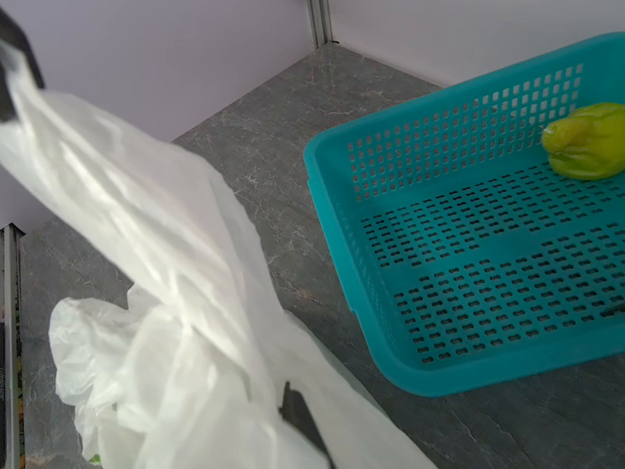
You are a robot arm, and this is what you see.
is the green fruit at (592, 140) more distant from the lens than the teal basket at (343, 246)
Yes
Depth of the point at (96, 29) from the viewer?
486 mm
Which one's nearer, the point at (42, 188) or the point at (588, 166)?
The point at (42, 188)
